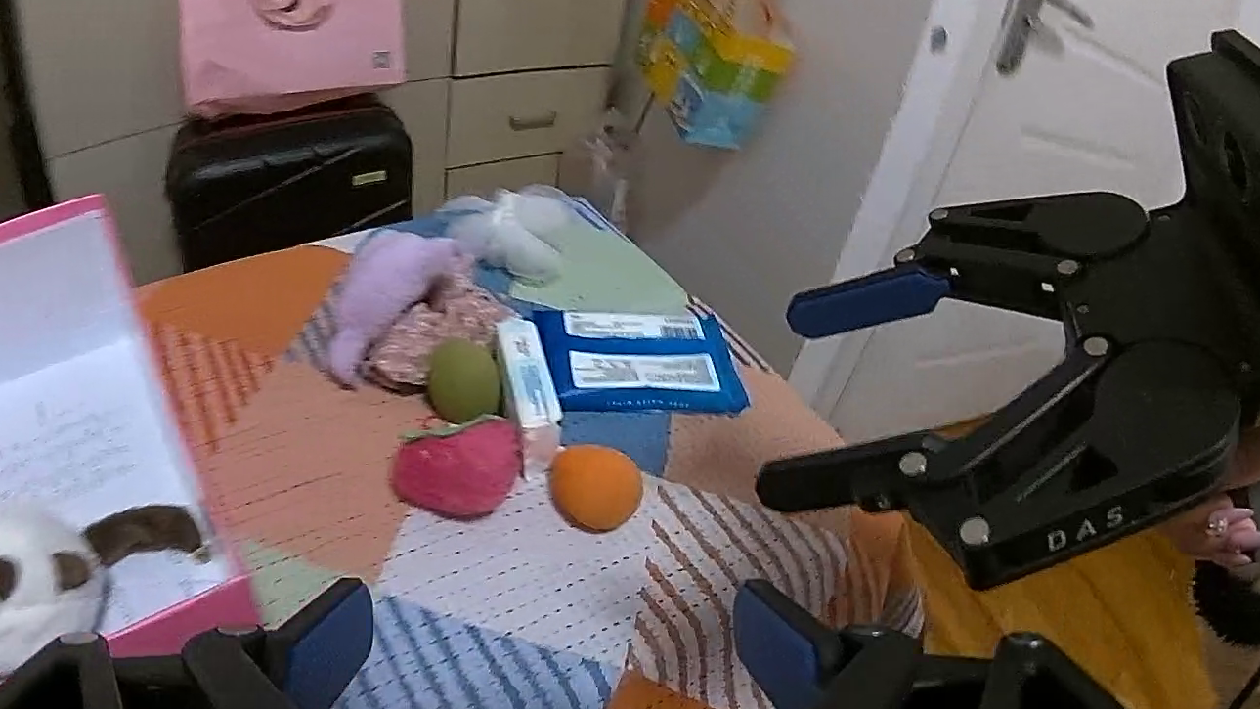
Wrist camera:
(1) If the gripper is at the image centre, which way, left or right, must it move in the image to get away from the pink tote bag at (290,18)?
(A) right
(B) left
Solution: (A) right
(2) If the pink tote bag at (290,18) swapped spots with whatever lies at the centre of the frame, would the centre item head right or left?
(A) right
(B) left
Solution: (B) left
